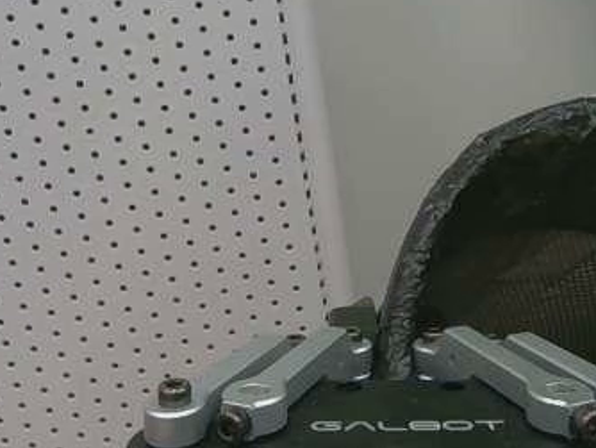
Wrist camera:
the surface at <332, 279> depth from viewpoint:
55 centimetres.
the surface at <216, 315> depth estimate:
54 centimetres.
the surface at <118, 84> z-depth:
48 centimetres.
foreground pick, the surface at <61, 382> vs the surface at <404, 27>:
The surface at <61, 382>.
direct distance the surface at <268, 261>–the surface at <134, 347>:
12 centimetres.
